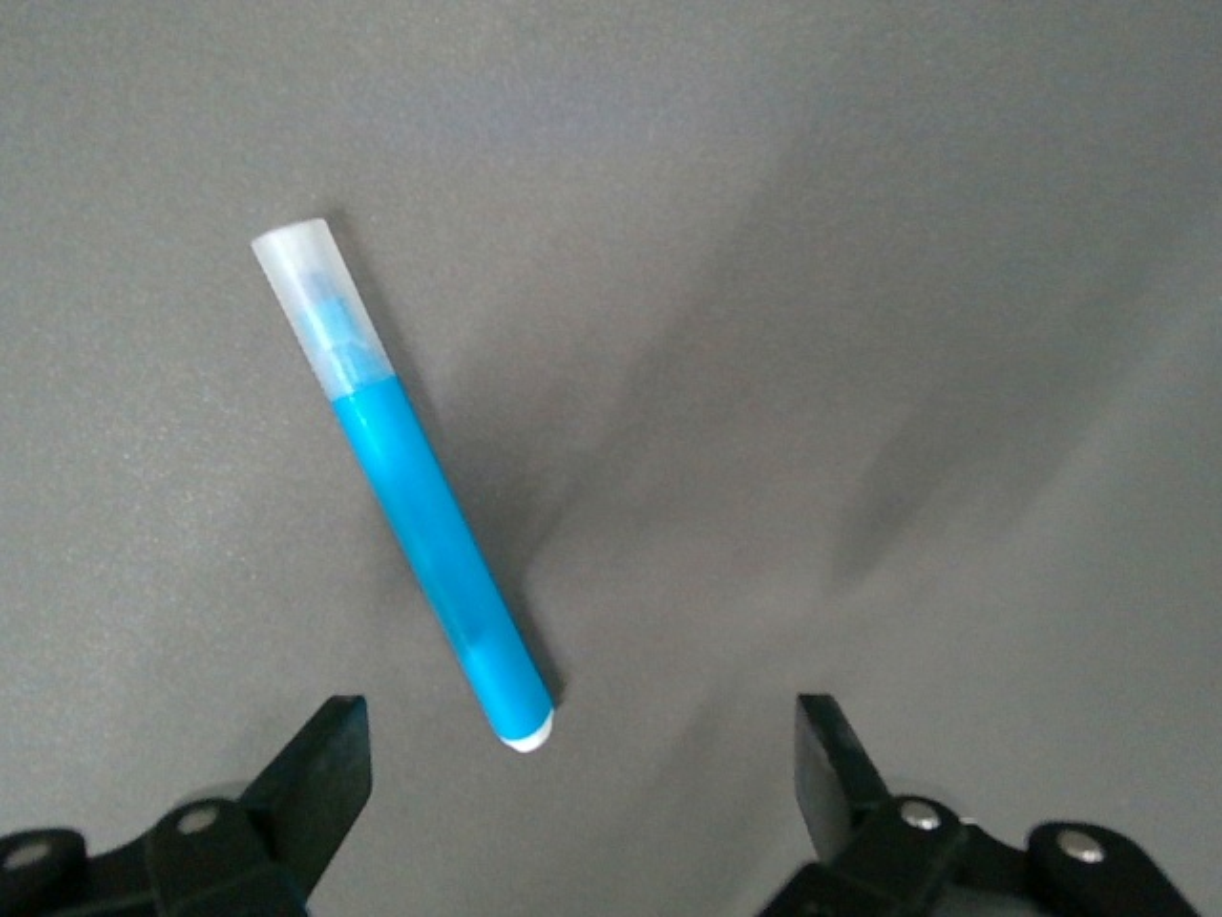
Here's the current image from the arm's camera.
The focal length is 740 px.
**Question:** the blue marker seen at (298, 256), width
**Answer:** 1.5 cm.

